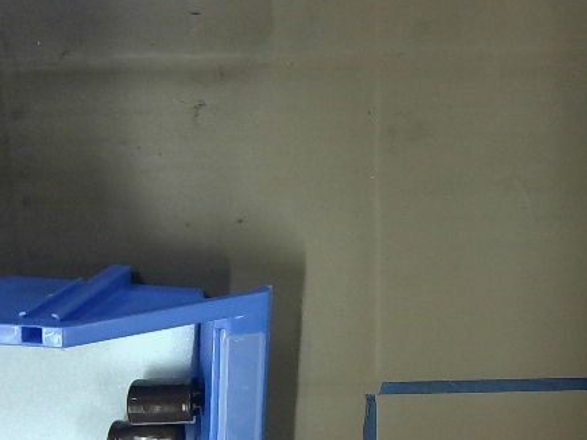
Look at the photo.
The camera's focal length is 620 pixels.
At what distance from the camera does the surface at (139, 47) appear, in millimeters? 436
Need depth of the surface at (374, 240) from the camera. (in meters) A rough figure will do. 0.44
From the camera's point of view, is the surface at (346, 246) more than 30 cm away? Yes
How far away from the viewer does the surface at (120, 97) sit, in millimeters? 442
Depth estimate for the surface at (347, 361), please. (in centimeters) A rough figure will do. 46
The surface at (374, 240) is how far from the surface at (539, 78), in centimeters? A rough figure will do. 16
